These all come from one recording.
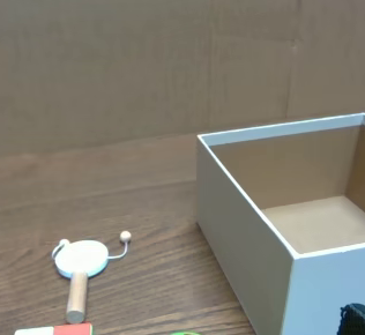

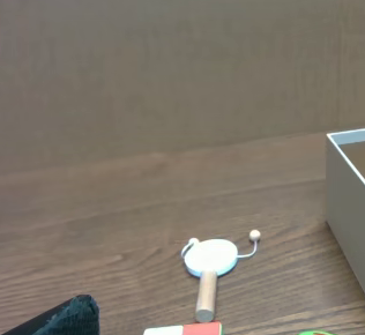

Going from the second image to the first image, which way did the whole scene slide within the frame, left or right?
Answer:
left
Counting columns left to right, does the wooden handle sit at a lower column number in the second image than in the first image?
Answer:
no
